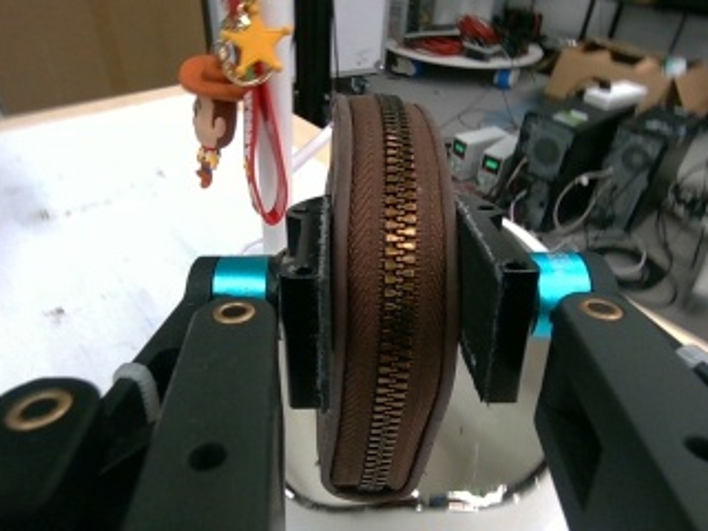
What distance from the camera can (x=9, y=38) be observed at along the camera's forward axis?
1.030m

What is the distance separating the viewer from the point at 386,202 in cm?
9.8

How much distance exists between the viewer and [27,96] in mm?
1107

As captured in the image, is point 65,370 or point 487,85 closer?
point 65,370

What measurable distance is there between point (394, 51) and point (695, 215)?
1.703m

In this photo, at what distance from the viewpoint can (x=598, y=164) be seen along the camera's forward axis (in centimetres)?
150.1

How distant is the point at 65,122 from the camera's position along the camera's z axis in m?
0.503

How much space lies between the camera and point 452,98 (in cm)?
247.1

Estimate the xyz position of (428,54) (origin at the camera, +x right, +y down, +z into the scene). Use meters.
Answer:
(0.398, -1.137, 2.581)

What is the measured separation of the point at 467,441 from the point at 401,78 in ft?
8.857

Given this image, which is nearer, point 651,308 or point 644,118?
point 651,308

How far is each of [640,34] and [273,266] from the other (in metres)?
3.201

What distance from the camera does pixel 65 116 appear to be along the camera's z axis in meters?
0.516

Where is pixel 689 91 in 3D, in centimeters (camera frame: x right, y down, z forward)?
(138.7, -72.0, 198.3)

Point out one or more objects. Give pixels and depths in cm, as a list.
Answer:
- pouch (388, 299): 9.4 cm

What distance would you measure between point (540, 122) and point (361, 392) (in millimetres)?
1474

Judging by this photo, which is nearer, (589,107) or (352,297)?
(352,297)

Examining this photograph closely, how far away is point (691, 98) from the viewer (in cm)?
198.7
